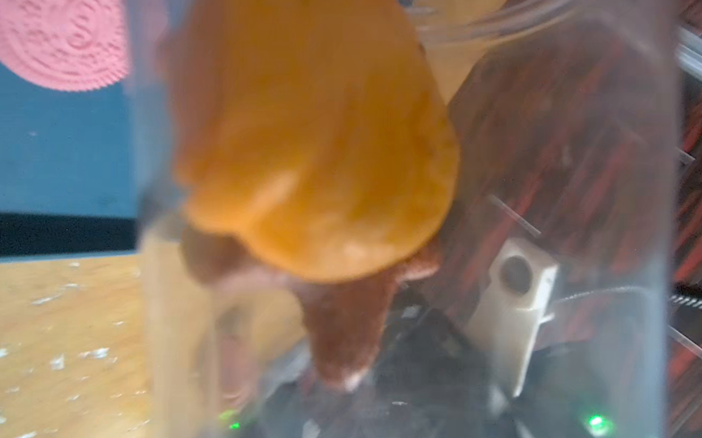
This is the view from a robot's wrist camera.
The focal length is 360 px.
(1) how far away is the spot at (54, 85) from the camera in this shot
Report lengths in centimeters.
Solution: 12.8 centimeters
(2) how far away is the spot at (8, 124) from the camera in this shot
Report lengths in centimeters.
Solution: 12.8 centimeters
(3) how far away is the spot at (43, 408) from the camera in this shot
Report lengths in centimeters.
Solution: 24.1 centimeters
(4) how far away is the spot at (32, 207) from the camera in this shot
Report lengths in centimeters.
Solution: 15.1 centimeters
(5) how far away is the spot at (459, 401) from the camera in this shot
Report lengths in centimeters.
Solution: 14.1 centimeters
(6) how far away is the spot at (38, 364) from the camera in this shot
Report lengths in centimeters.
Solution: 21.5 centimeters
